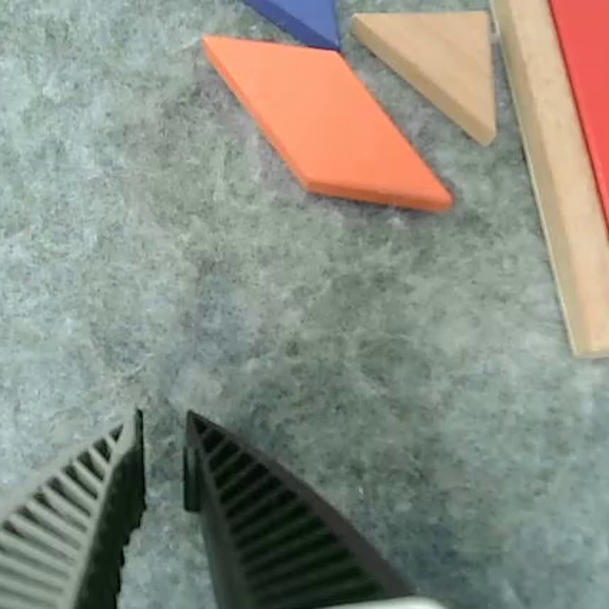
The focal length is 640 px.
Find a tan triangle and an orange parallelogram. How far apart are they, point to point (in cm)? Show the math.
Tan triangle: at (438, 65), depth ≈ 15.9 cm
Orange parallelogram: at (329, 122), depth ≈ 15.4 cm
Gap across the image ≈ 3.2 cm
Depth gap = 15.9 − 15.4 = 0.5 cm
Distance = √(gap across the image² + depth gap²) = √(3.2² + 0.5²) = 3.2 cm
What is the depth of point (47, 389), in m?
0.150
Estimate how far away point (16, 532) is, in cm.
9.4
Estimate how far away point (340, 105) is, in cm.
15.5
